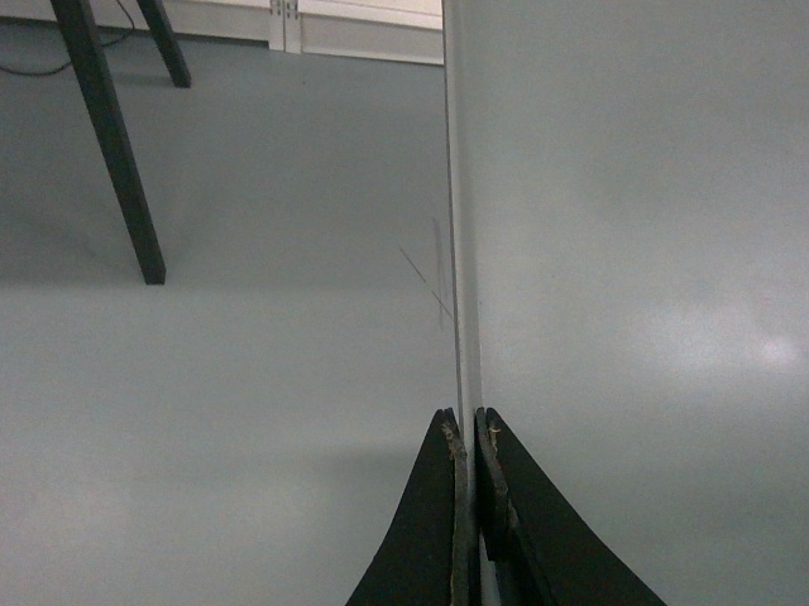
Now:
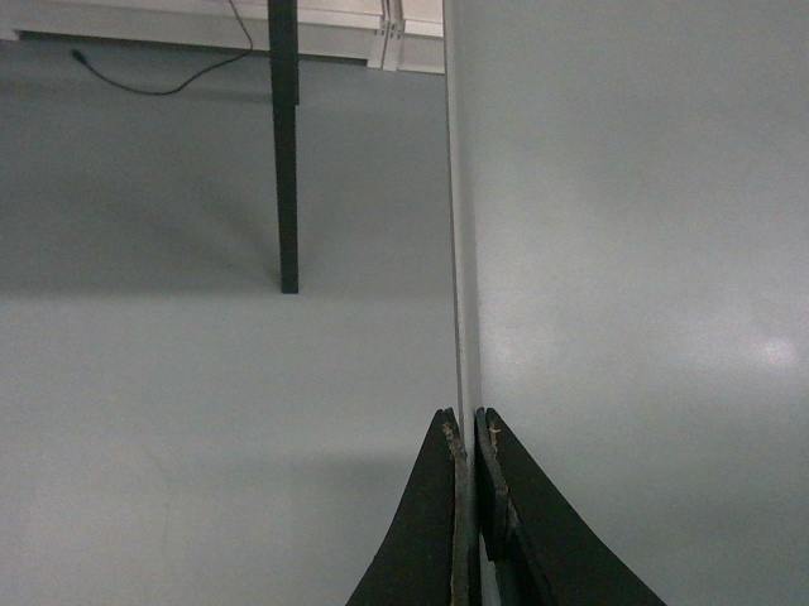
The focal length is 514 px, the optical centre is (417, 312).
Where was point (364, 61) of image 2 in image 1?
[265, 42]
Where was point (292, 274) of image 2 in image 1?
[153, 264]
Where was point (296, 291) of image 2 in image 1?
[162, 281]
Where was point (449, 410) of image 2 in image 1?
on the gripper
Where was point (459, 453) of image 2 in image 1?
on the gripper
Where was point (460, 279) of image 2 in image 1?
moved
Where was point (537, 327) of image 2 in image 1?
moved
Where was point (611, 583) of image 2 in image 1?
on the gripper
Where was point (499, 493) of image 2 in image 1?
on the gripper
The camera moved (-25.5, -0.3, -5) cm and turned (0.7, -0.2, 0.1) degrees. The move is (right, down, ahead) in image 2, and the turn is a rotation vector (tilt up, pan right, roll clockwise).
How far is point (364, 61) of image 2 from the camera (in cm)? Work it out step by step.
In image 1: (265, 42)
Lens distortion: small
Corrected for the turn = (265, 42) rotated by (-0.7, 0.2, -0.1) degrees = (267, 50)
Parallax in x = 267 - 364 = -97 px
Pixels from centre = 267 - 417 = -150 px
Depth = (focal length * move right - pixels from centre * move ahead) / parallax = (514 * (-25.5) - (-150) * (-5)) / (-97) = (-13107 - 750) / (-97) = -13857 / (-97) = 142.9 cm
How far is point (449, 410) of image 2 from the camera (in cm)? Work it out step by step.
In image 1: it moves with the camera, so can't triangulate
Depth: about 9.0 cm
